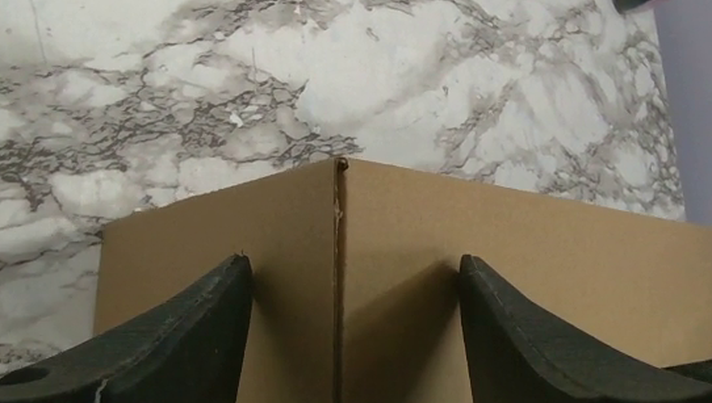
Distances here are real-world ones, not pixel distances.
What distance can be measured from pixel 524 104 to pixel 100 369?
482 millimetres

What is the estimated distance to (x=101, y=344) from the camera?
3.56 inches

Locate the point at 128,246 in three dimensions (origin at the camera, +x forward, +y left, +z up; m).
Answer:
(0.236, 0.092, -0.018)

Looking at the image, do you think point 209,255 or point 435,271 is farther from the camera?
point 209,255

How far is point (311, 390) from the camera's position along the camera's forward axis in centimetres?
12.7

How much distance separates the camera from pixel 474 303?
11.8 centimetres

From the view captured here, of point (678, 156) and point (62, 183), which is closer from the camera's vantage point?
point (62, 183)

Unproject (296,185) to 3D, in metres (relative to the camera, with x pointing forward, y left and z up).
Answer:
(0.142, 0.015, 0.004)

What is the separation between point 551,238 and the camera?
174 millimetres

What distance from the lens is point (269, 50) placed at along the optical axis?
1.109 feet

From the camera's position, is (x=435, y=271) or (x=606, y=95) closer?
(x=435, y=271)

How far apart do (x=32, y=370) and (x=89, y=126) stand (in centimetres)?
21.5

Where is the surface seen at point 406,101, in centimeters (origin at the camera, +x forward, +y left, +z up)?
(40.9, -3.7, 7.2)

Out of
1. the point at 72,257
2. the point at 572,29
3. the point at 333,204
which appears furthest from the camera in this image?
the point at 572,29

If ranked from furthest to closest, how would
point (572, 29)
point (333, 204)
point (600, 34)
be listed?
1. point (600, 34)
2. point (572, 29)
3. point (333, 204)

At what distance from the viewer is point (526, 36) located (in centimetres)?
52.2

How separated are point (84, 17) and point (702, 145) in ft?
2.479

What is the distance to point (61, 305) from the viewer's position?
0.255 m

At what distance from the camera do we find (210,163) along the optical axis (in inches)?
12.09

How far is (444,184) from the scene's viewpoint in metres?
0.149

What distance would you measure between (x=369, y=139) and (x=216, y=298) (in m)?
0.277

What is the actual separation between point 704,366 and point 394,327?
17.8cm

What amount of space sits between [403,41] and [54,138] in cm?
24.6
